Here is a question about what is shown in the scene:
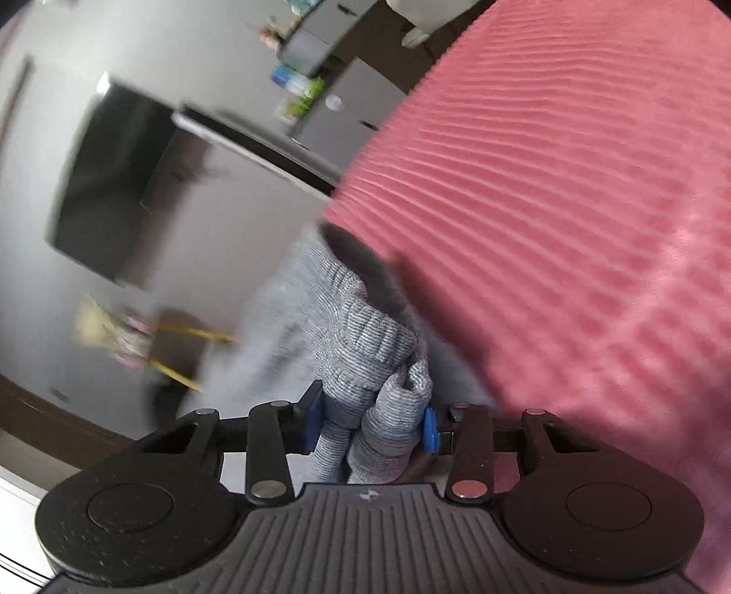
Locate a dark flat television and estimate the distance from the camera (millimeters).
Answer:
(114, 182), 1254 millimeters

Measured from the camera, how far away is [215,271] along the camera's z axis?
1784mm

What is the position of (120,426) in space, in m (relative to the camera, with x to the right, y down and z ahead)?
(-2.051, 0.958, 2.113)

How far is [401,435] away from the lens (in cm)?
11.2

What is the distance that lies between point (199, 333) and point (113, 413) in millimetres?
1228

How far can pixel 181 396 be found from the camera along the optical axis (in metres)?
1.76

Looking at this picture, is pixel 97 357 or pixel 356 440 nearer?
pixel 356 440

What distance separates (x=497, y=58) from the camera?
0.28 meters

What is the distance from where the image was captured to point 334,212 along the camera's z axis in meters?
0.47

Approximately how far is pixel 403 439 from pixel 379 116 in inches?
51.45

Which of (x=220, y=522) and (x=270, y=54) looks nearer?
(x=220, y=522)

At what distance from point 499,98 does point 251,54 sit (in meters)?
1.48

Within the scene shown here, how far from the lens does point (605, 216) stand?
0.14m

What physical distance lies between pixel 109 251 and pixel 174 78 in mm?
953

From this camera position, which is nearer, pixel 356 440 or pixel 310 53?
pixel 356 440

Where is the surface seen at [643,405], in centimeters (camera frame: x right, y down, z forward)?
(10.9, 3.8, 9.9)

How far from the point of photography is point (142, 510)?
0.142 feet

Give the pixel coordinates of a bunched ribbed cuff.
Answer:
[388, 411]

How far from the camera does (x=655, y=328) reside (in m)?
0.11
